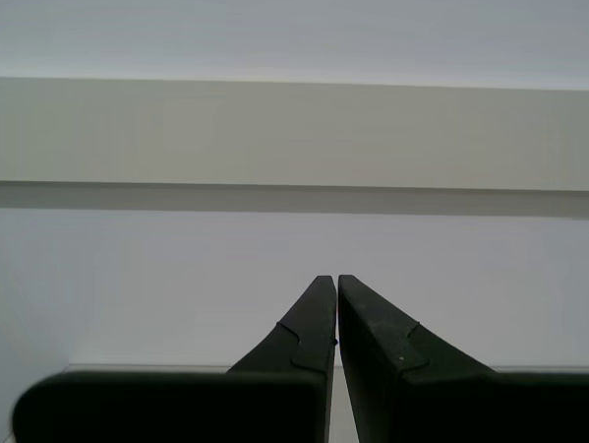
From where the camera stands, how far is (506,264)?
55.0 cm

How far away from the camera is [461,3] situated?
0.439 meters

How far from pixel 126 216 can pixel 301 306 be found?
48.5cm

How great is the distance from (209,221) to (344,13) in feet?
0.986

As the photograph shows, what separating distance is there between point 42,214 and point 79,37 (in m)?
0.226

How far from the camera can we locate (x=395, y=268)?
0.546m

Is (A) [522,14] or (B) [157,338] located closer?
(A) [522,14]

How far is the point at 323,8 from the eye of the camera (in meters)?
0.438

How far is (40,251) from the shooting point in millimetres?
523

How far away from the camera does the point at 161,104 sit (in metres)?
0.424

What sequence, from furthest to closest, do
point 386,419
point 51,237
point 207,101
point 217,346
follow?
1. point 217,346
2. point 51,237
3. point 207,101
4. point 386,419

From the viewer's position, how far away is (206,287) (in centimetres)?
54.8

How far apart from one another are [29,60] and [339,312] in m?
0.517

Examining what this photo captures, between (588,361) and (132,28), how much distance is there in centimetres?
80.2

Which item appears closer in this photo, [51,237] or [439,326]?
[51,237]

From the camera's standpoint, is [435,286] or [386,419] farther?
[435,286]

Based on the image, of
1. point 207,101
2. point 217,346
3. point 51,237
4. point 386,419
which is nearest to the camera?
point 386,419

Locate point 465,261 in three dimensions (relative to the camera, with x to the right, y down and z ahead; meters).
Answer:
(0.242, 0.057, 0.547)

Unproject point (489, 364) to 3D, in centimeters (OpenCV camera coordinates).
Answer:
(30.4, 22.4, 59.8)

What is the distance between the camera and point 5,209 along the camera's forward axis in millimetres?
504

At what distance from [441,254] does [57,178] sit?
1.638ft

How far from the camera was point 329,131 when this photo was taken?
1.445ft

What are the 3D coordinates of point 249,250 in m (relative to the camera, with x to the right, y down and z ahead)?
(-0.062, 0.040, 0.533)
